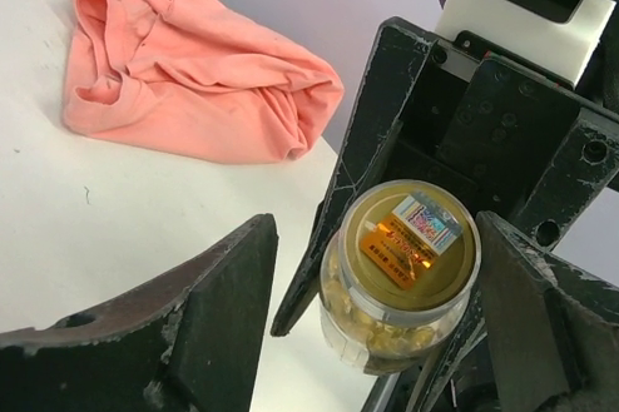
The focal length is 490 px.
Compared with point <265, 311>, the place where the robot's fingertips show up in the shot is higher.
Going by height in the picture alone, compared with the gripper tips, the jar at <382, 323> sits lower.
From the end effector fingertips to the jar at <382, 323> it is 3.0 cm.
